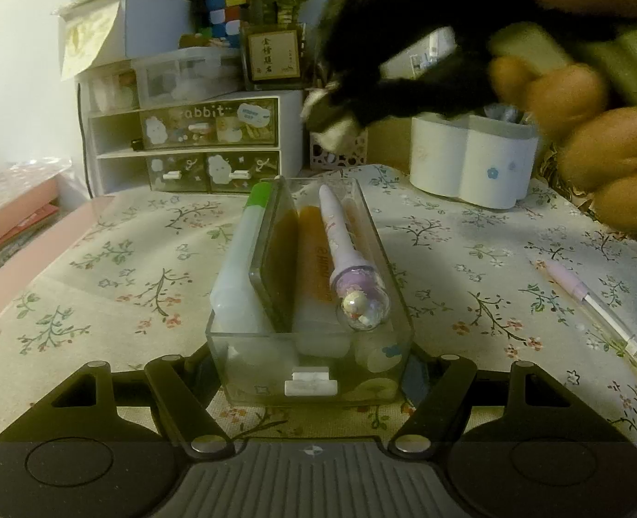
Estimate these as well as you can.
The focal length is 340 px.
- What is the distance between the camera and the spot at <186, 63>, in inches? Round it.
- about 10 inches
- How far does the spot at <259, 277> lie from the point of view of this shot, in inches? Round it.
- about 4 inches
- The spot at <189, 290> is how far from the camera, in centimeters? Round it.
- about 19 centimeters
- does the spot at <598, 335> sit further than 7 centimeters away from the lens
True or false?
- true
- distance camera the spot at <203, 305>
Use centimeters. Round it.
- about 18 centimeters
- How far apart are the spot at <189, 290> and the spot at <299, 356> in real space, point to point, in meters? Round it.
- about 0.11 meters
